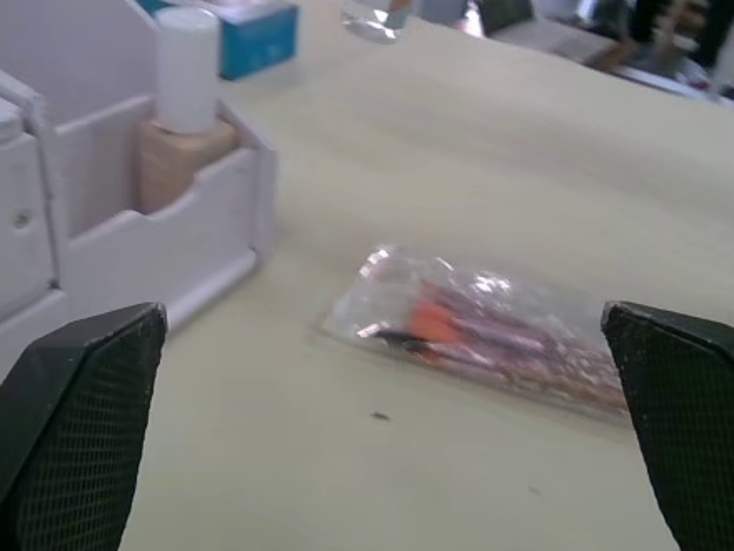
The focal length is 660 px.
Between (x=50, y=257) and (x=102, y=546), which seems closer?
(x=102, y=546)

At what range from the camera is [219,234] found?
28.4 cm

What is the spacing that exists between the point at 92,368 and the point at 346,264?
0.882 feet

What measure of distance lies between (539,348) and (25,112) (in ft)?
0.751

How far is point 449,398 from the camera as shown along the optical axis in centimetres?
27.4

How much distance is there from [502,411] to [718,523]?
19.8 cm

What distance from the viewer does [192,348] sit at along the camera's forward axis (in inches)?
10.89

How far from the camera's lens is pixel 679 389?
3.35 inches

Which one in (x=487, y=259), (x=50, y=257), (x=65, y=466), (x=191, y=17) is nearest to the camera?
(x=65, y=466)

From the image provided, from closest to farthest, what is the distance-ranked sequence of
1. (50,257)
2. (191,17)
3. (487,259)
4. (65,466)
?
(65,466)
(50,257)
(191,17)
(487,259)

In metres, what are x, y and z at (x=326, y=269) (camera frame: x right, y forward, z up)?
(-0.021, 0.333, 0.003)

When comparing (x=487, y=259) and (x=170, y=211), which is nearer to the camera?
(x=170, y=211)

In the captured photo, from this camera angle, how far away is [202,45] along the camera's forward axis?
0.249 meters

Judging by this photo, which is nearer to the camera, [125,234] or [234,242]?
[125,234]

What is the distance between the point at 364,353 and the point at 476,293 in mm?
75

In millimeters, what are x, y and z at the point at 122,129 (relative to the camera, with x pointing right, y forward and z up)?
(-103, 267, 61)

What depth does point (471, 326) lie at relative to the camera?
0.309 m

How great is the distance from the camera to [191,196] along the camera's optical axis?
0.845 ft

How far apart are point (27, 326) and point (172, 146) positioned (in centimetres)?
9.7

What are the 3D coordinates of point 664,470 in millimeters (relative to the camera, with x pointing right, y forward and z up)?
(39, 88, -25)

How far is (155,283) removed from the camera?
254 mm

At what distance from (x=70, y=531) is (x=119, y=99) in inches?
10.69

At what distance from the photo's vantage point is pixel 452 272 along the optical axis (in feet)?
1.127
